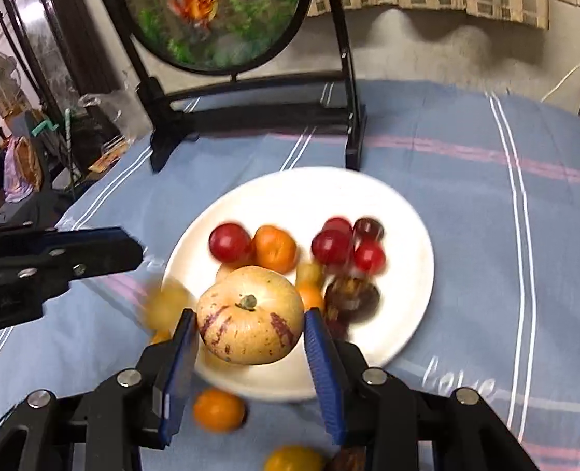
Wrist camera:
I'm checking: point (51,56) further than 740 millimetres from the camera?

yep

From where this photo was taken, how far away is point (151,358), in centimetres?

8.1 centimetres

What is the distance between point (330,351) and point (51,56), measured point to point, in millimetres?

1845 millimetres

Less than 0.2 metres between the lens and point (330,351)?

yep

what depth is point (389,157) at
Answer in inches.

15.6 inches

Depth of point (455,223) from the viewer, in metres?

0.303 metres

